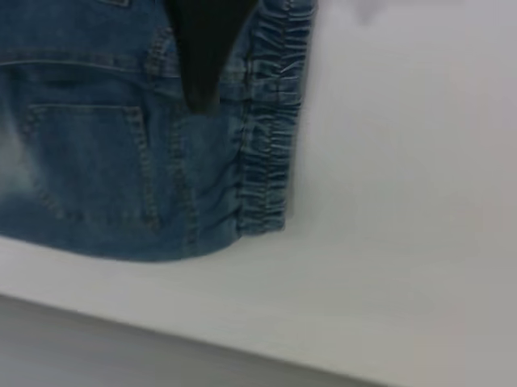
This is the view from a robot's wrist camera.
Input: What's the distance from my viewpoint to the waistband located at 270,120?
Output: about 38.3 cm
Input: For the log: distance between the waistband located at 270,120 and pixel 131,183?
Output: about 14.9 cm
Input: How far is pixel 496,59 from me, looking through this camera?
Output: about 34.4 cm
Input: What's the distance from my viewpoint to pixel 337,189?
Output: about 41.5 cm
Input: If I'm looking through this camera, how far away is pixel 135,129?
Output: about 42.4 cm
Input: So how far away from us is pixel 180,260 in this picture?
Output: about 49.0 cm
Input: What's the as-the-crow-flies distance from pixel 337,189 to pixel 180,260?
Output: about 17.6 cm
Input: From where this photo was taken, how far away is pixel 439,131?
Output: about 37.4 cm
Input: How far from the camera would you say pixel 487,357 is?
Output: about 44.9 cm
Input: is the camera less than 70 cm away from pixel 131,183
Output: yes
